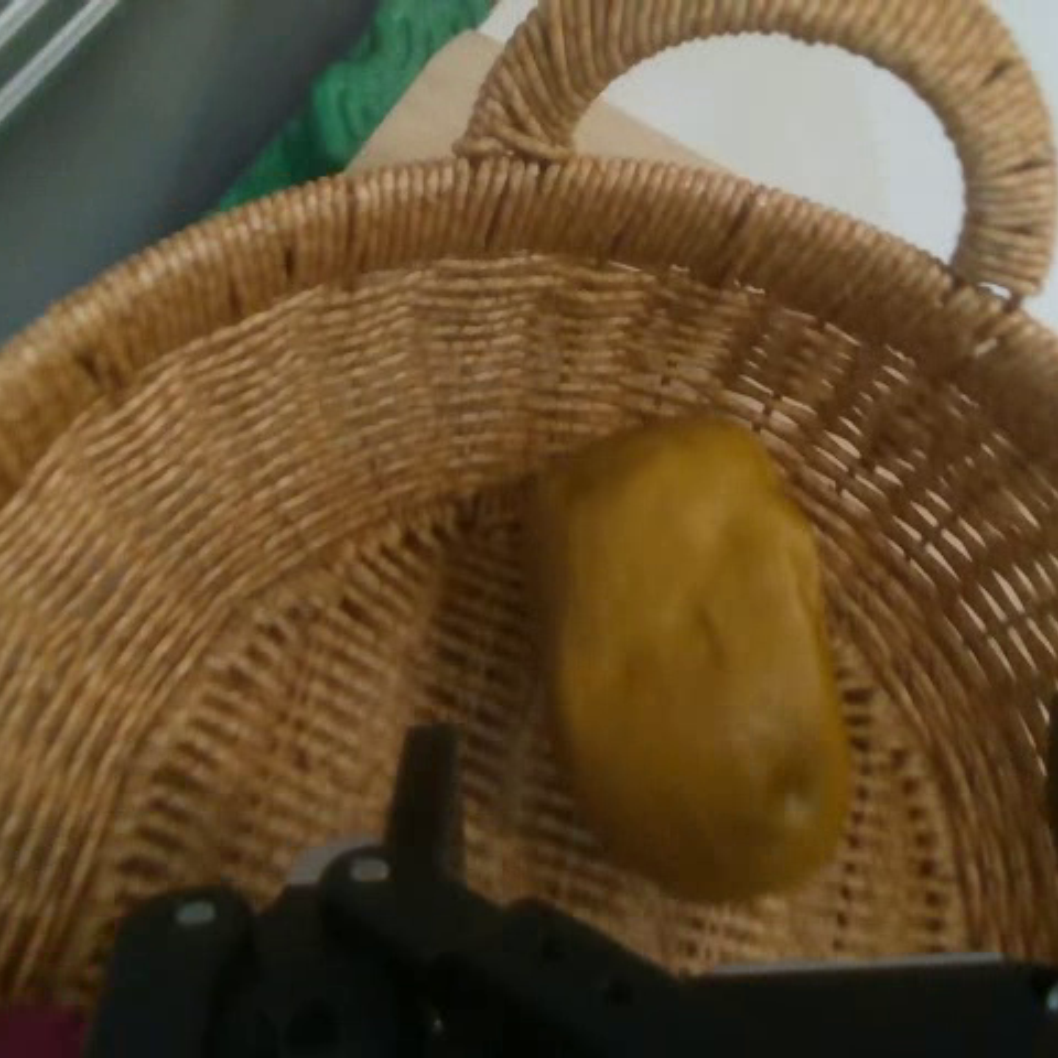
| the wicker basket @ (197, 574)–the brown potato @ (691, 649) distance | 102 mm |
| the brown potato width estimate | 55 mm |
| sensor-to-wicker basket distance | 274 mm |
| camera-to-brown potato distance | 252 mm |
